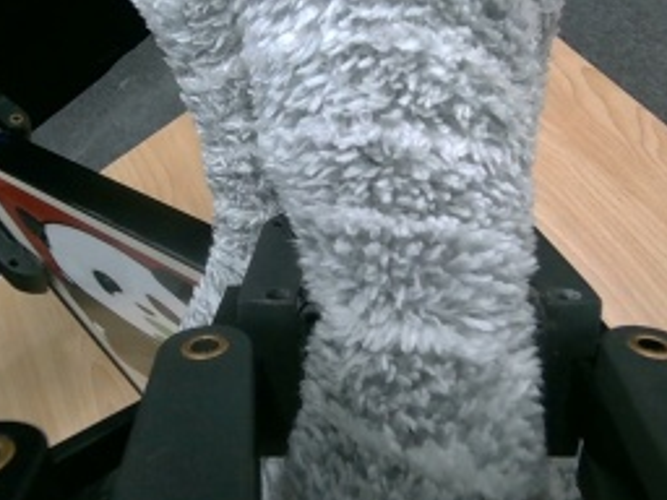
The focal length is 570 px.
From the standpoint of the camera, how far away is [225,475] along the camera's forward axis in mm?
53

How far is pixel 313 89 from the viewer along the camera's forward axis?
0.251ft

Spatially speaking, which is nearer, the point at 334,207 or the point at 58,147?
the point at 334,207

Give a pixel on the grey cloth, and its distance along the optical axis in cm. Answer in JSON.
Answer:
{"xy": [397, 175], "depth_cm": 7.4}

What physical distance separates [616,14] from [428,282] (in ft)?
4.503

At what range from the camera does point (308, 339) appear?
0.080 m

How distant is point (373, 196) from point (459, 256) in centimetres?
1.4

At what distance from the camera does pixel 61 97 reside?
4.522 ft

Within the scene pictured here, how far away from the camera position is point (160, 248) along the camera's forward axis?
161mm

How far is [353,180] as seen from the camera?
7.5cm

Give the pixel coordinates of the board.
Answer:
(102, 272)

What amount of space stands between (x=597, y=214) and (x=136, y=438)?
0.408 m

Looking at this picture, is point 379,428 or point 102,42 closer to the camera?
point 379,428

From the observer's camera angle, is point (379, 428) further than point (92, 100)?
No

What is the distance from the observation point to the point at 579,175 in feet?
1.371

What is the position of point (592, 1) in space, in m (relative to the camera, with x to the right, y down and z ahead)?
(0.579, -0.556, 1.221)

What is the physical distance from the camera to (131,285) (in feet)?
0.623

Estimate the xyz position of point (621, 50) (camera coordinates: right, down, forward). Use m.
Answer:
(0.607, -0.420, 1.155)

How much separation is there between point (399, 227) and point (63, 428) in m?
0.465
